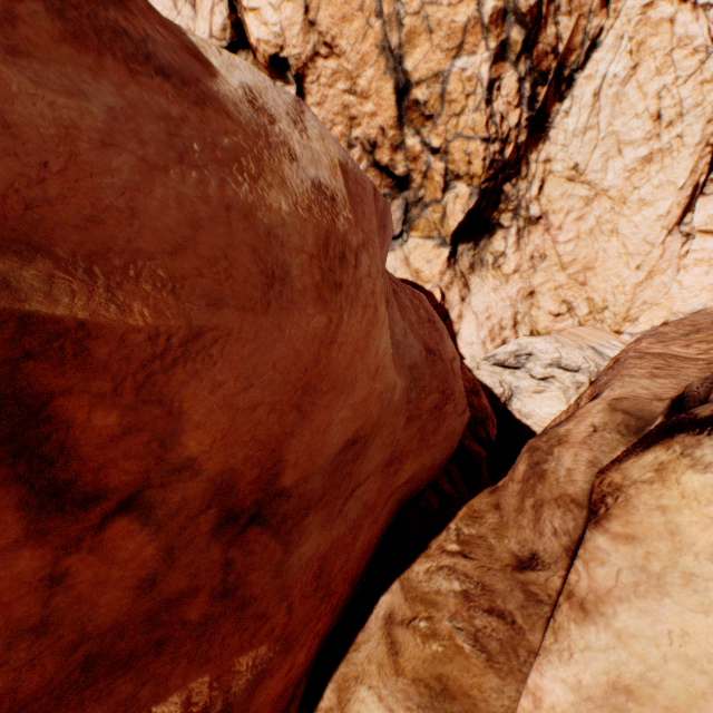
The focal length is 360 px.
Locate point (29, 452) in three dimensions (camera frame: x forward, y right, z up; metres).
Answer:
(1.56, -1.43, -0.42)

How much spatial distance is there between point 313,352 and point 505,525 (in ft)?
17.5

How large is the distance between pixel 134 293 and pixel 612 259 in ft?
85.9

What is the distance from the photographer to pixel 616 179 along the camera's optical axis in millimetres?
20688

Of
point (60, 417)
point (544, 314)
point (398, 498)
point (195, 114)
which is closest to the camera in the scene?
point (60, 417)

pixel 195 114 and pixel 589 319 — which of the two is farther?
pixel 589 319

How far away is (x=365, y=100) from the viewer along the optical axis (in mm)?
18922

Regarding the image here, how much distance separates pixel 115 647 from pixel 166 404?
2.14 metres

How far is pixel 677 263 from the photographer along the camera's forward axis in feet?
69.6

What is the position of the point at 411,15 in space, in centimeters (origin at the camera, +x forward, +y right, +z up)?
(1639, 254, 1570)

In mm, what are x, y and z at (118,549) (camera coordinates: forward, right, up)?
(2254, -1504, -1222)

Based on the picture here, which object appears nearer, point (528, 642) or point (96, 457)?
point (96, 457)

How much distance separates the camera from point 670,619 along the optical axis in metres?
2.45

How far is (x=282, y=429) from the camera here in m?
3.08

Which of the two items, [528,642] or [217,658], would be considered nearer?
[217,658]

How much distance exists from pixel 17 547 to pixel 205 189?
2.02m

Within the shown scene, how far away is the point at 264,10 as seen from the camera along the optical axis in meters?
18.0

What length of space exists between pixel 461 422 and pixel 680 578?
5.04 metres

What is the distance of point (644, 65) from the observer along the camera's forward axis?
61.0 feet

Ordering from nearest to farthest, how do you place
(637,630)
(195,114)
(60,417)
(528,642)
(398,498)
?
(60,417)
(195,114)
(637,630)
(528,642)
(398,498)

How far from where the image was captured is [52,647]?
2.21 metres

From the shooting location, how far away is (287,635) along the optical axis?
4059 mm

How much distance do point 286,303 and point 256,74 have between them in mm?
2255
